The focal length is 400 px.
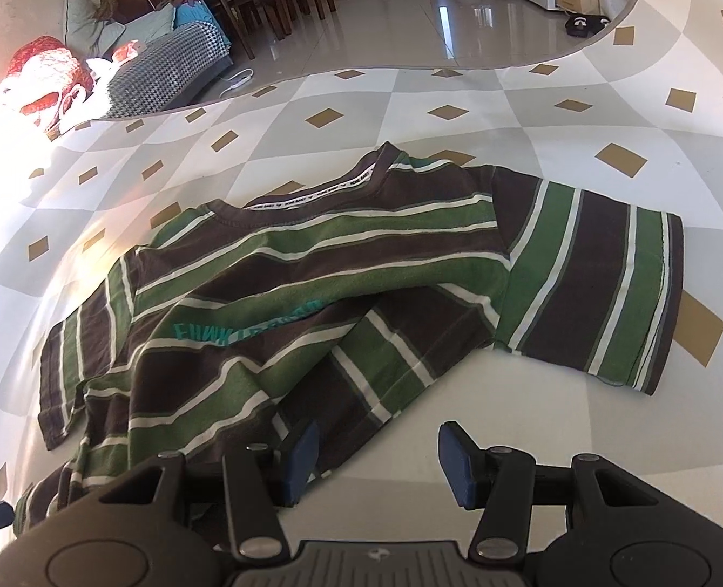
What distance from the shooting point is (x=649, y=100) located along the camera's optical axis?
41.7cm

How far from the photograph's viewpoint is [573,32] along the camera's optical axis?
136.4 centimetres

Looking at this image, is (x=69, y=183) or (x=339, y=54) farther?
(x=339, y=54)

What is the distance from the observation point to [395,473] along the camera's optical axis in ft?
0.65

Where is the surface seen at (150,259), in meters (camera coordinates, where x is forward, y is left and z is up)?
(0.359, 0.207, 0.037)

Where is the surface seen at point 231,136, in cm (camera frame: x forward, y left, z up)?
(59.3, 20.9, 25.6)

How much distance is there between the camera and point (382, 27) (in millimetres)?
2014

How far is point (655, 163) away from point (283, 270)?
14.20 inches

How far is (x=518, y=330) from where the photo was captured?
22.4 centimetres

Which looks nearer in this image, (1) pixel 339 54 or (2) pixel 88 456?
(2) pixel 88 456

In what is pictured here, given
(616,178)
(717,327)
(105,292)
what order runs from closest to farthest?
(717,327) < (616,178) < (105,292)

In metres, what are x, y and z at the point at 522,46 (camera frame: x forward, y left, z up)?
(1.483, -0.712, 1.155)

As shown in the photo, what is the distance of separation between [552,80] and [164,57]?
1537mm

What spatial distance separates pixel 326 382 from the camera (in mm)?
230

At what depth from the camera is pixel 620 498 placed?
0.209 ft

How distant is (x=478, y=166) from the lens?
1.082 ft

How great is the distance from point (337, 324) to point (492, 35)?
2.04 meters

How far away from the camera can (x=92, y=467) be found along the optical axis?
0.651 feet

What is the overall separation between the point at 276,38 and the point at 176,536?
9.253 feet

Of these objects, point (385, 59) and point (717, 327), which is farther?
point (385, 59)

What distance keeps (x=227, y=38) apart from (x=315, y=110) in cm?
178.1

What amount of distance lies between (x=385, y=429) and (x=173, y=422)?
130 millimetres

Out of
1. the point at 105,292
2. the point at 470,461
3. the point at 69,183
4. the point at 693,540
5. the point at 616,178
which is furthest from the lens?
the point at 69,183
